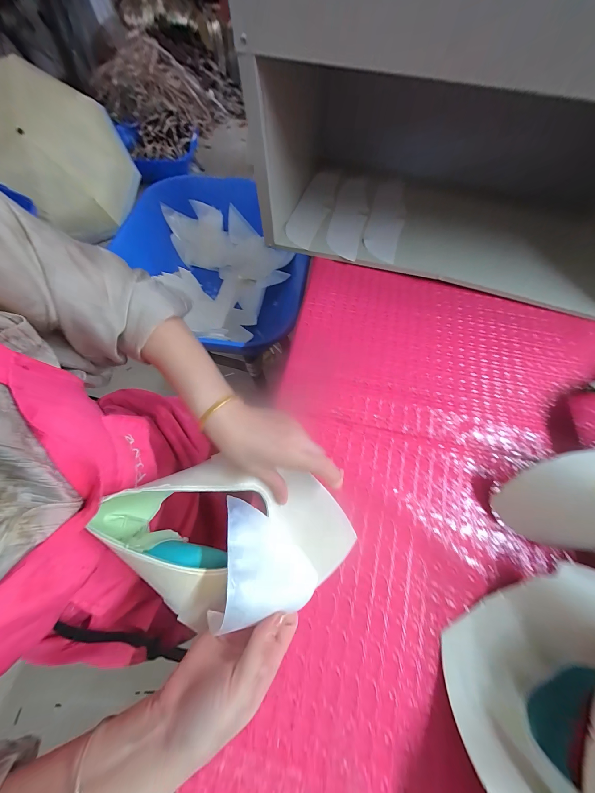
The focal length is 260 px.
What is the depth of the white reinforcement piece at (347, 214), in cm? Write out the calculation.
Edges: (361, 177), (339, 257)
Real size ≈ 15.4 cm
Size in the image = √((361 - 339)² + (257 - 177)²) = 83 px
Depth = focal length × real size / size in the image = 260 × 15.4 / 83 = 48.2 cm
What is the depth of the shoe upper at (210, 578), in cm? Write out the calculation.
Edges: (164, 477), (299, 611)
Real size ≈ 18.8 cm
Size in the image = √((299 - 164)² + (611 - 477)²) = 190 px
Depth = focal length × real size / size in the image = 260 × 18.8 / 190 = 25.7 cm
